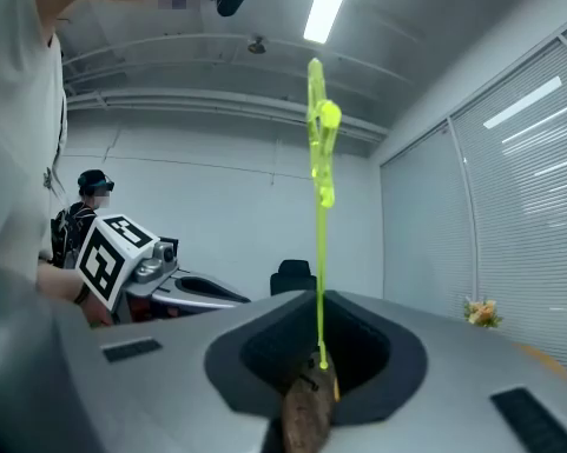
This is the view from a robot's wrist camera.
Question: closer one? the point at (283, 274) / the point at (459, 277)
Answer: The point at (459, 277)

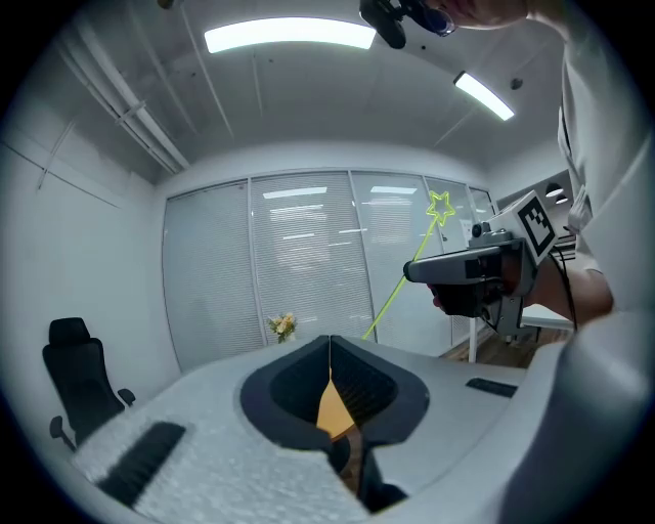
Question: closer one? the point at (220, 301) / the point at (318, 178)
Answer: The point at (220, 301)

